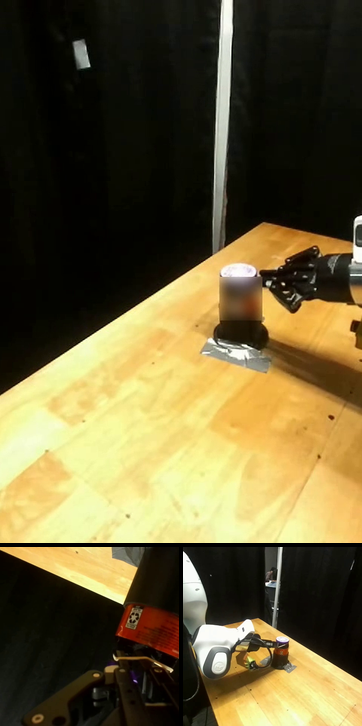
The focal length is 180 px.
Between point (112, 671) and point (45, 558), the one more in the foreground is point (112, 671).
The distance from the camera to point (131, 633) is 16.6 cm.
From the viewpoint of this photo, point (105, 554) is 26.2 cm away.
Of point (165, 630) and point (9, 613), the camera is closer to point (165, 630).
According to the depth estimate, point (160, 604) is 16.0 cm from the camera.
